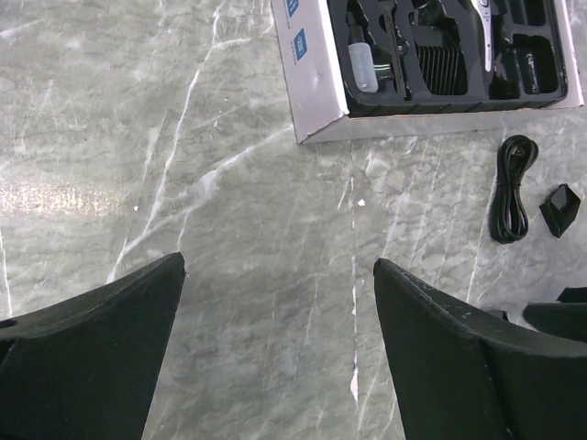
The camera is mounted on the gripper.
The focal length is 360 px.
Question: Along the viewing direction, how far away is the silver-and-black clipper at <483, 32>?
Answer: Roughly 11.2 in from the viewpoint.

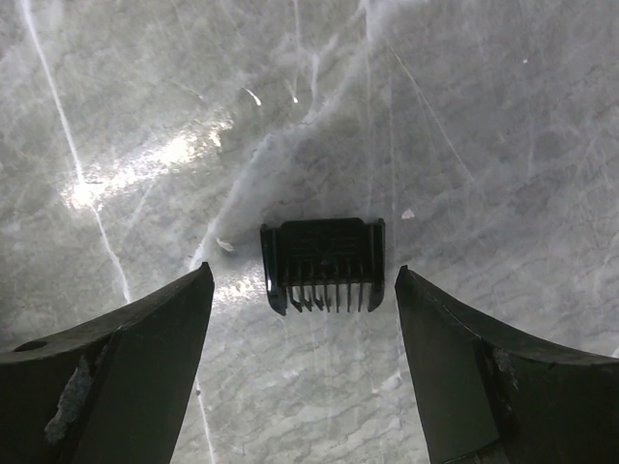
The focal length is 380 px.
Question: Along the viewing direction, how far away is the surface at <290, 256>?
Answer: Roughly 6.0 in from the viewpoint.

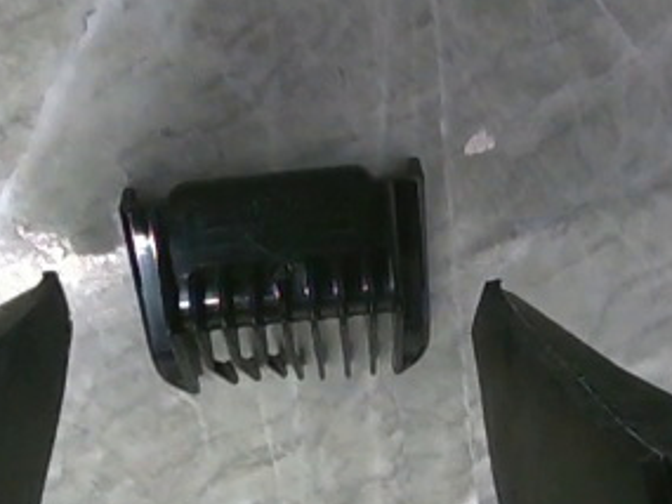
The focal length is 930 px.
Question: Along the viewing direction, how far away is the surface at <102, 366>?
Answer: Roughly 6.8 in from the viewpoint.

